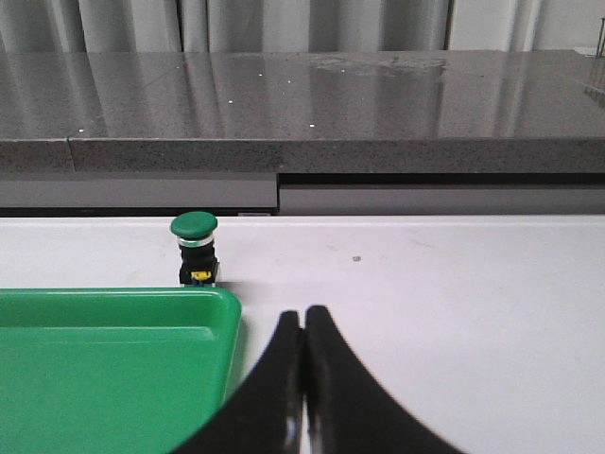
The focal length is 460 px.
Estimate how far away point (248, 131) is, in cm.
53.0
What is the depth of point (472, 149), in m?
0.505
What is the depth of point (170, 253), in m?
0.489
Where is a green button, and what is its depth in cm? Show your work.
Location: (194, 224)
Edge pixels: (170, 228), (216, 223)
Size in pixels = √((216 − 170)² + (228 − 223)²) = 46 px
Real size ≈ 3.7 cm
Distance from the camera = focal length × real size / size in pixels = 460 × 3.7 / 46 = 37.0 cm
